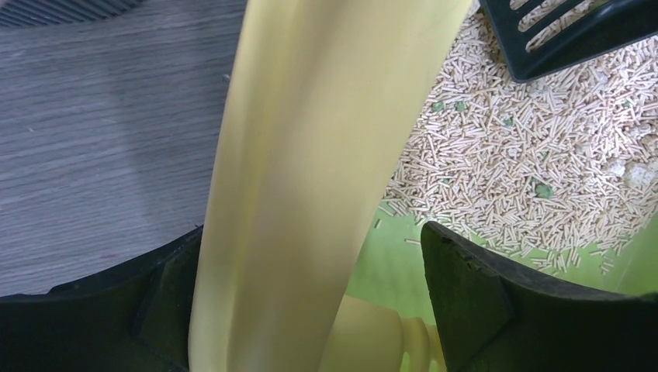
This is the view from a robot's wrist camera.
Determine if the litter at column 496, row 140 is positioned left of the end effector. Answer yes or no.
No
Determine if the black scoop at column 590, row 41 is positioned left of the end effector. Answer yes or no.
No
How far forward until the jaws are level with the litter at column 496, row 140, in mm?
Roughly 47 millimetres ahead of the tips.
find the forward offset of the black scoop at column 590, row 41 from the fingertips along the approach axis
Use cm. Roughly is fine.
Roughly 7 centimetres ahead of the tips.
